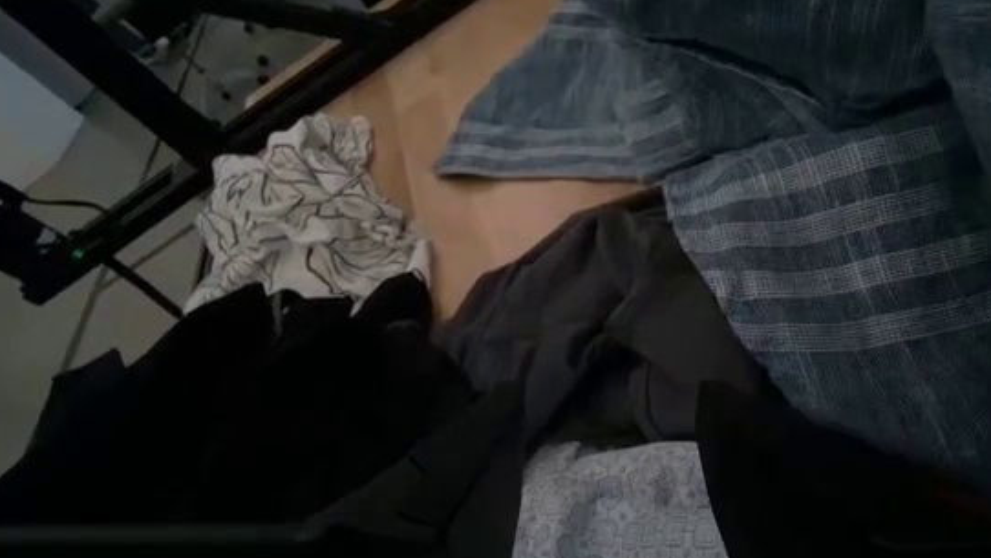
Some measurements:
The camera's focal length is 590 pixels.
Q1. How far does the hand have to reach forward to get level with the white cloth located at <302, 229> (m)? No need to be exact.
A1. 0.26 m

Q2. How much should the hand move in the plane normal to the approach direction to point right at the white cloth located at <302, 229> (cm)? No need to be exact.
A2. 16 cm to the left, 3 cm down

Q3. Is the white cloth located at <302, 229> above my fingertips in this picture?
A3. yes

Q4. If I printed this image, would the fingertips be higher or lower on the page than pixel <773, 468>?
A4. higher

